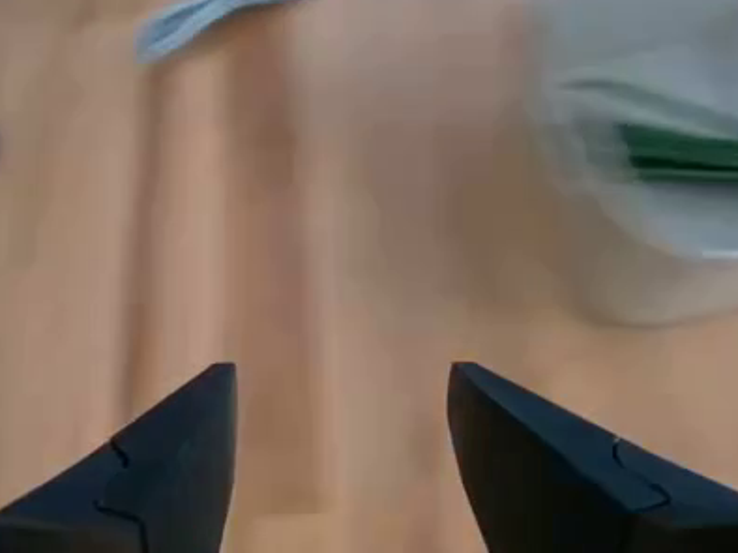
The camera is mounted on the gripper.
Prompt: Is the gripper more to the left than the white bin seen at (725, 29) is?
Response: yes

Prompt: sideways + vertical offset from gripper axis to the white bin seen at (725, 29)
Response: right by 182mm, up by 68mm

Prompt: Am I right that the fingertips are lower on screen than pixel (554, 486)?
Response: no

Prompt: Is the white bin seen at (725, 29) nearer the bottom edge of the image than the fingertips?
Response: no

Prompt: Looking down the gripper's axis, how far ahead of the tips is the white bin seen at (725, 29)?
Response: roughly 195mm

